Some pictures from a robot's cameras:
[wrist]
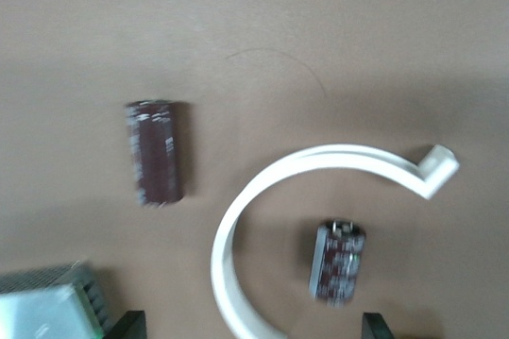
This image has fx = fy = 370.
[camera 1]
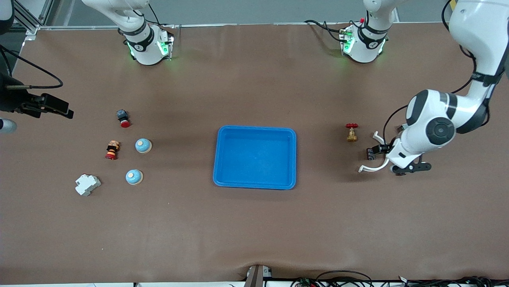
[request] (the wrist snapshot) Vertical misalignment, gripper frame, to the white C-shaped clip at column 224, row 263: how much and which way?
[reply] Estimate: 9 millimeters up.
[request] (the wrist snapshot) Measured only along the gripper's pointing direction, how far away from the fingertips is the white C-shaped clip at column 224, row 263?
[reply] That'd be 80 millimeters.
